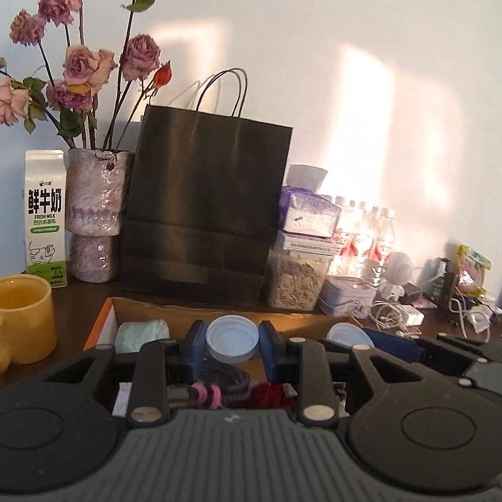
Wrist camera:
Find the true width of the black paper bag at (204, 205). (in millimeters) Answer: I'd put it at 256 mm.
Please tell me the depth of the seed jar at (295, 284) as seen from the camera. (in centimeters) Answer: It's about 52.9 cm away.
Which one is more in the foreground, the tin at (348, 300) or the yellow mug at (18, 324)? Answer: It's the yellow mug.
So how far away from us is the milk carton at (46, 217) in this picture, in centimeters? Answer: 40.0 cm, roughly.
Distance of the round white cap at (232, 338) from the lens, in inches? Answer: Roughly 5.4 in from the viewpoint.
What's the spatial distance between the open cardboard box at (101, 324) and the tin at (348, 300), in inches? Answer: Around 17.4 in, point to point.
